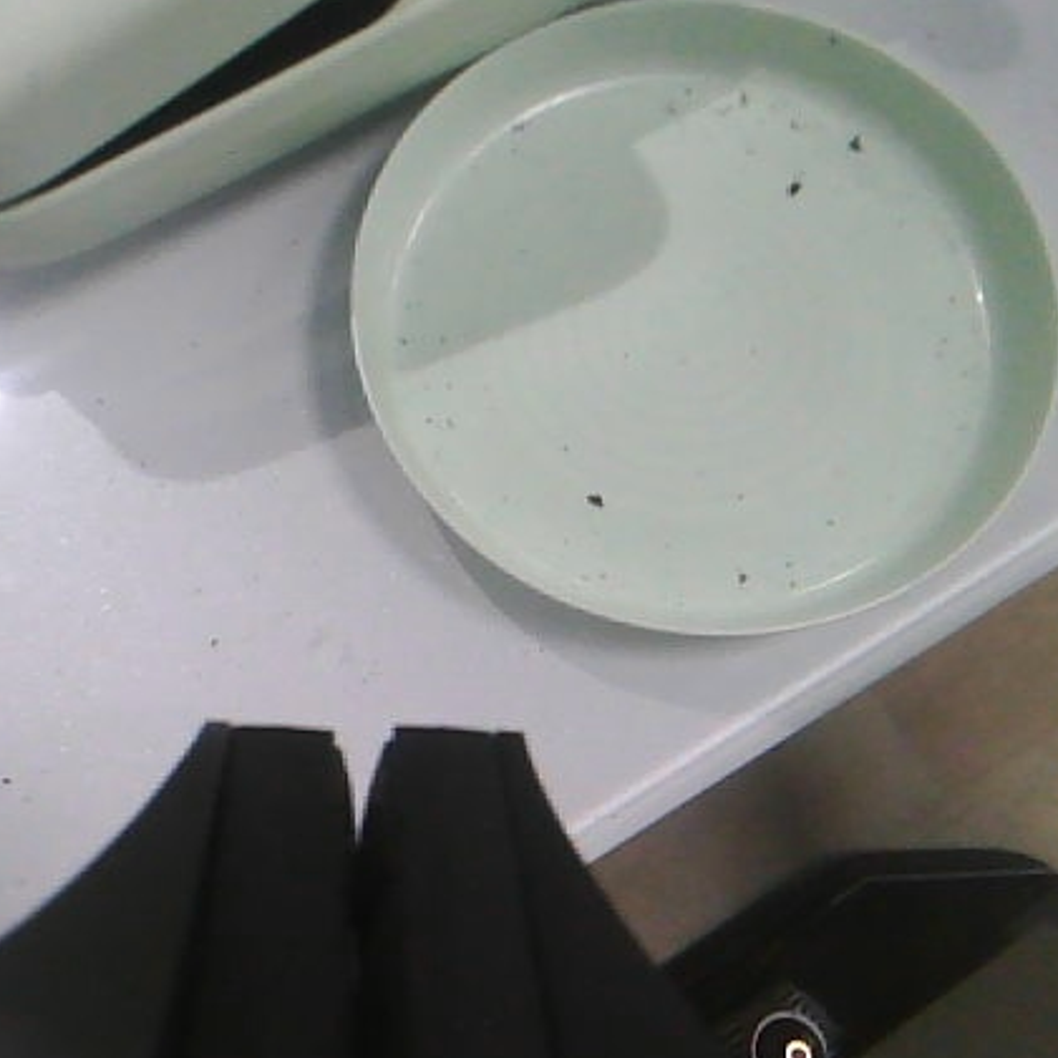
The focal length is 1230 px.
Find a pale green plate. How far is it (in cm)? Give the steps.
Location: (706, 295)
Edge pixels: (353, 317), (1056, 317)
Size in the image = 1056 - 353 = 703 px
True size ≈ 18.3 cm
Depth = focal length * true size / size in the image = 1230 * 18.3 / 703 = 32.0 cm
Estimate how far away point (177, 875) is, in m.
0.087
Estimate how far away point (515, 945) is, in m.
0.083
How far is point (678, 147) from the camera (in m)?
0.358
